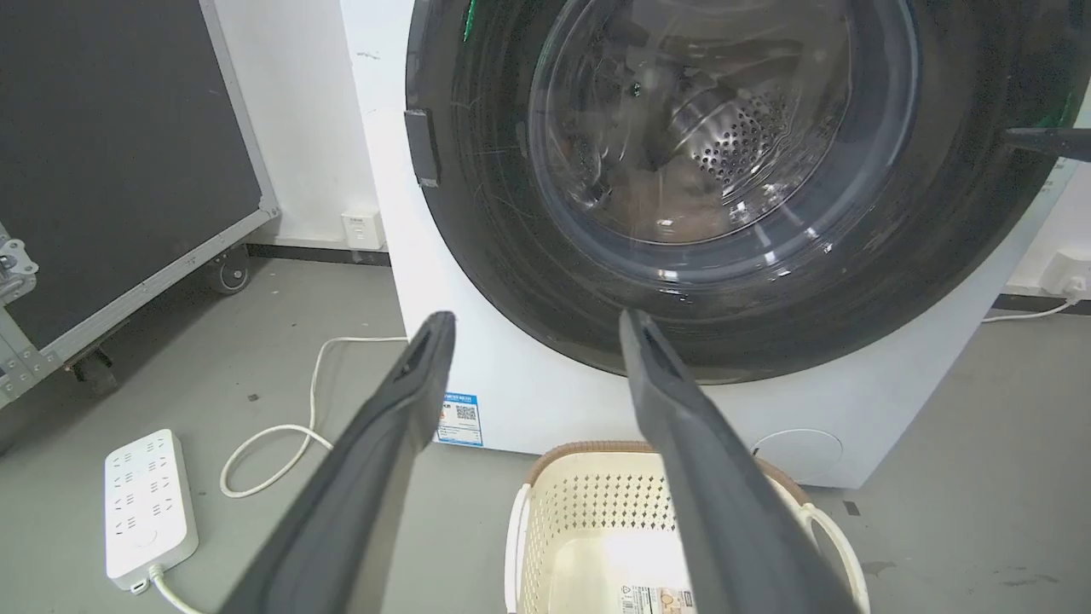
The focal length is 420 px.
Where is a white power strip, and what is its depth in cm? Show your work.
Pixel: (149, 508)
Endpoints: (104, 519), (191, 503)
Size in pixels = √((191 - 104)² + (519 - 503)²) = 88 px
Actual size ≈ 11.7 cm
Distance from the camera = focal length × actual size / size in pixels = 420 × 11.7 / 88 = 55.8 cm
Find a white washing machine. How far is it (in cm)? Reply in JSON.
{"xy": [828, 156], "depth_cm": 36.9}
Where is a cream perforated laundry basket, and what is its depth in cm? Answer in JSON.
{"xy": [592, 555], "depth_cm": 51.8}
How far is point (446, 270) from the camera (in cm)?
45.2
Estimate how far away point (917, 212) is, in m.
0.315
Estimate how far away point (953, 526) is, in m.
0.541
